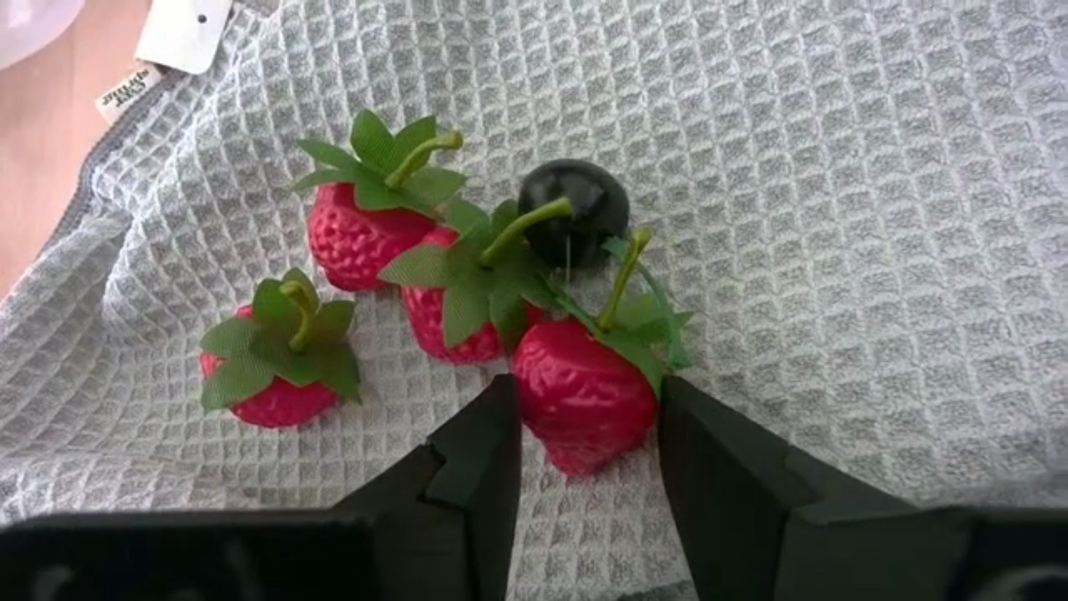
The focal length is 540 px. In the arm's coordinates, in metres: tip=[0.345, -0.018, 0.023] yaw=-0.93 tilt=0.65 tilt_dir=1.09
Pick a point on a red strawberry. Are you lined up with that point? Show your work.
Red strawberry: at (588, 399)
Where the gripper would land if lowered straight down: (588, 399)
Offset right in the image ≈ 0.004 m
Offset up in the image ≈ -0.002 m
Image right, in the arm's axes = (cos(yaw), sin(yaw)) = (cos(-0.93), sin(-0.93)) = (0.598, -0.802)
Image up, in the arm's axes = (-sin(yaw), cos(yaw)) = (0.802, 0.598)
Move = offset right · image right + offset up · image up = 0.004 · (0.598, -0.802) + (-0.002) · (0.802, 0.598) = (0.001, -0.004) m
Target = tip + move = (0.345, -0.018) + (0.001, -0.004) = (0.346, -0.022) m
Distance to move = √(0.001² + (-0.004)²) = 0.004 m
Lined up (within 0.02 m)? 0.004 < 0.02, so yes
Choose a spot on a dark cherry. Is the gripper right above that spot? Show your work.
Dark cherry: at (573, 177)
Where the gripper would land if lowered straight down: (588, 399)
Offset right in the image ≈ -0.001 m
Offset up in the image ≈ 0.046 m
Image right, in the arm's axes = (cos(yaw), sin(yaw)) = (cos(-0.93), sin(-0.93)) = (0.598, -0.802)
Image up, in the arm's axes = (-sin(yaw), cos(yaw)) = (0.802, 0.598)
Move = offset right · image right + offset up · image up = -0.001 · (0.598, -0.802) + 0.046 · (0.802, 0.598) = (0.036, 0.028) m
Target = tip + move = (0.345, -0.018) + (0.036, 0.028) = (0.381, 0.010) m
Distance to move = √(0.036² + 0.028²) = 0.046 m
Lined up (within 0.02 m)? 0.046 ≥ 0.02, so no
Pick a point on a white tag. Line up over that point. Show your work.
White tag: at (120, 97)
Where the gripper would land if lowered straight down: (588, 399)
Offset right in the image ≈ -0.165 m
Offset up in the image ≈ 0.107 m
Image right, in the arm's axes = (cos(yaw), sin(yaw)) = (cos(-0.93), sin(-0.93)) = (0.598, -0.802)
Image up, in the arm's axes = (-sin(yaw), cos(yaw)) = (0.802, 0.598)
Move = offset right · image right + offset up · image up = -0.165 · (0.598, -0.802) + 0.107 · (0.802, 0.598) = (-0.013, 0.196) m
Target = tip + move = (0.345, -0.018) + (-0.013, 0.196) = (0.332, 0.178) m
Distance to move = √((-0.013)² + 0.196²) = 0.196 m
Lined up before the move (within 0.02 m)? 0.196 ≥ 0.02, so no
